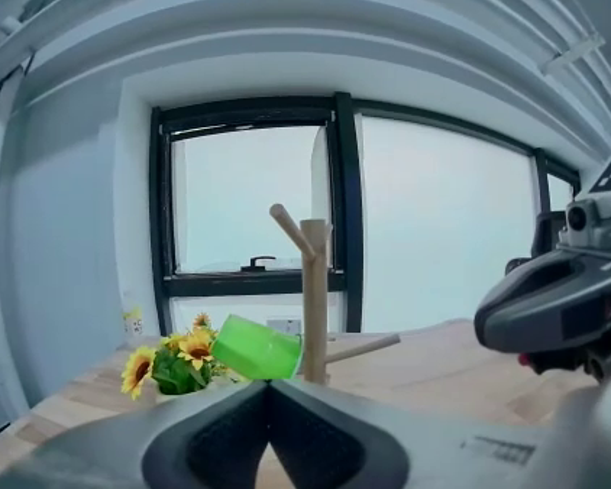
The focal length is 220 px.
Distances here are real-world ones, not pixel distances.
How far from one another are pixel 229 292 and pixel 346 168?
2.549 feet

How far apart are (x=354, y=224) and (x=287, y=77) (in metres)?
0.707

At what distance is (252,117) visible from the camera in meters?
0.946

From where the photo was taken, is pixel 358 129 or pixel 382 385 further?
pixel 358 129

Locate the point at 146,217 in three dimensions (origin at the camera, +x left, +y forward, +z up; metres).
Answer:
(0.701, 0.817, 0.137)

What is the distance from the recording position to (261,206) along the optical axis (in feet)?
3.346

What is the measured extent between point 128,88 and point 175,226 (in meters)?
0.671

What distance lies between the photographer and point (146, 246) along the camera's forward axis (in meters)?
0.806

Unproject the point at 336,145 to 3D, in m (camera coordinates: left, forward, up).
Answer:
(-0.154, 1.001, 0.461)

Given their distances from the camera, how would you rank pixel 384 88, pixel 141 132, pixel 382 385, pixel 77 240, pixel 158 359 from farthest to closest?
pixel 384 88
pixel 141 132
pixel 77 240
pixel 382 385
pixel 158 359

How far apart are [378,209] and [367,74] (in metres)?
0.604

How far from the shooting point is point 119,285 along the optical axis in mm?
586

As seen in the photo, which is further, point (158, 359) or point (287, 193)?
point (287, 193)

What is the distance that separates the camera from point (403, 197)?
107.4 cm

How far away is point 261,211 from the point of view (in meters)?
1.021

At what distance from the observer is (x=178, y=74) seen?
2.261 ft

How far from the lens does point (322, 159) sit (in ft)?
3.444

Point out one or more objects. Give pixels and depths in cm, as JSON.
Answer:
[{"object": "green cup", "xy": [255, 346], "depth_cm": 17.5}]
